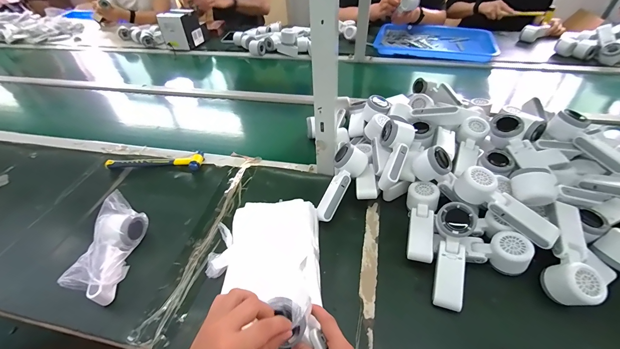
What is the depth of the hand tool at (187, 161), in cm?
71.6
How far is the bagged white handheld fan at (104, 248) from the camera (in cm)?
50.3
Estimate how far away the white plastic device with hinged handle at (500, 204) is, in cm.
48.3
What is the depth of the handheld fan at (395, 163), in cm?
57.1
